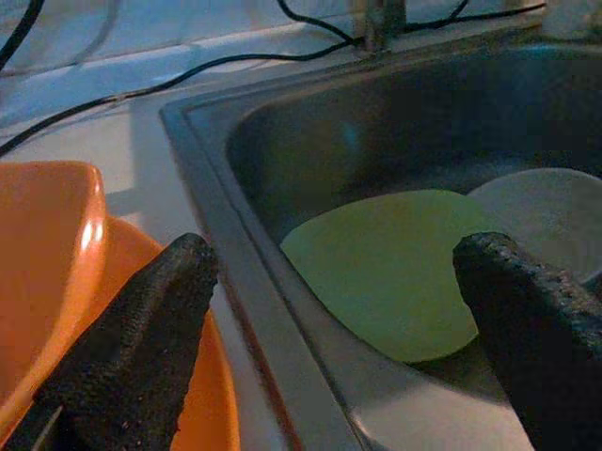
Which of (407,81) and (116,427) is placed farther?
(407,81)

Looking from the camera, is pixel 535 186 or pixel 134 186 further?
pixel 535 186

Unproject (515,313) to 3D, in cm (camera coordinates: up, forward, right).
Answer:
(-1.8, 7.6, 4.3)

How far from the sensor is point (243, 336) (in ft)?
0.513

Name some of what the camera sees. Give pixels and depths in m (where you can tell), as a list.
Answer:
- green plate [396, 267]
- pale bowl [540, 210]: 0.382 m

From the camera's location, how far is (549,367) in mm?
67

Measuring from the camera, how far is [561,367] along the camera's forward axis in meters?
0.064

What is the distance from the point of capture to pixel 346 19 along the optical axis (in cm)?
44.2

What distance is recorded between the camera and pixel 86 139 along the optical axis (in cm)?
32.2

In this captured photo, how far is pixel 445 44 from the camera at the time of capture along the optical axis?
0.446 meters

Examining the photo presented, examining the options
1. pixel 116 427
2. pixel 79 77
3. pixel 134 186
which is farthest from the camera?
pixel 79 77

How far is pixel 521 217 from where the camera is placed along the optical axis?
0.392 m

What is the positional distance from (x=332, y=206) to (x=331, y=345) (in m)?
0.308

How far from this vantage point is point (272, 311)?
0.542 ft

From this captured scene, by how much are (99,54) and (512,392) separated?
17.02 inches

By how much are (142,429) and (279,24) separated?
439 mm

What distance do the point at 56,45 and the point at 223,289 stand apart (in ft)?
1.065

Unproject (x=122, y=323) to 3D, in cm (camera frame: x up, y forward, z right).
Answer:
(-1.7, 6.4, -3.1)
